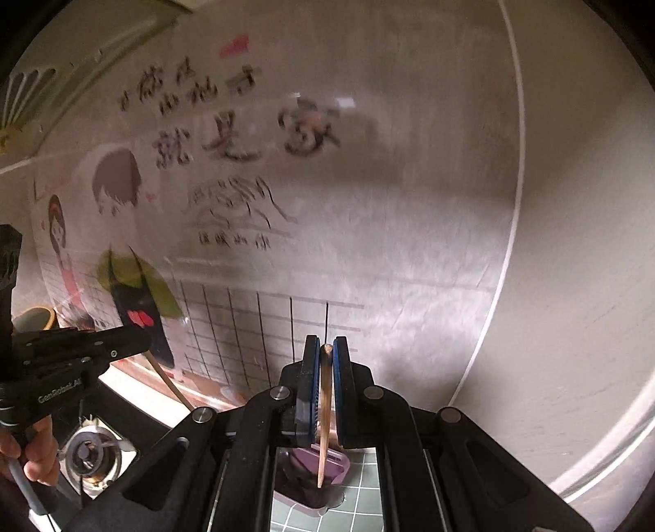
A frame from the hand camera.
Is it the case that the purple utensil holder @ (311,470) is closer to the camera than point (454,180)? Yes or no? No.
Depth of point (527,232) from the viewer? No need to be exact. 17 cm.
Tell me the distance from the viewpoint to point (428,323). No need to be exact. 25 cm.
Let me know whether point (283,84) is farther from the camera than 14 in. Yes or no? No.
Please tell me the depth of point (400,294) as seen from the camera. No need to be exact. 25 cm.
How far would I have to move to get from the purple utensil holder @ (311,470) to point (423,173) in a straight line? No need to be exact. 40 cm.
